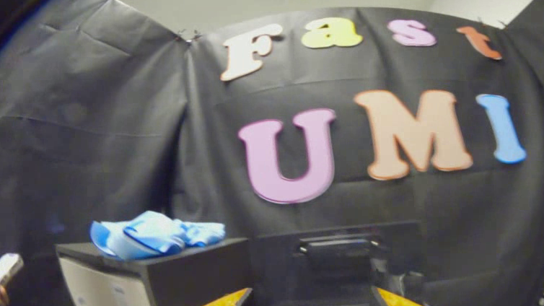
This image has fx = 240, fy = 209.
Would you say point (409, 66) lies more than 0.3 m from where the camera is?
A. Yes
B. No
A. Yes
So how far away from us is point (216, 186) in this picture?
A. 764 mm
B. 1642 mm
A. 764 mm
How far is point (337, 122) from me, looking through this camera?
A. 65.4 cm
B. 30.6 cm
A. 65.4 cm
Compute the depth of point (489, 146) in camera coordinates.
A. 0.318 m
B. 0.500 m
B. 0.500 m
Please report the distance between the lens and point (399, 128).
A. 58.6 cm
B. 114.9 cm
A. 58.6 cm
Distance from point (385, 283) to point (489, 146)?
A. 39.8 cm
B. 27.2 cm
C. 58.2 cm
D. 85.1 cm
C. 58.2 cm
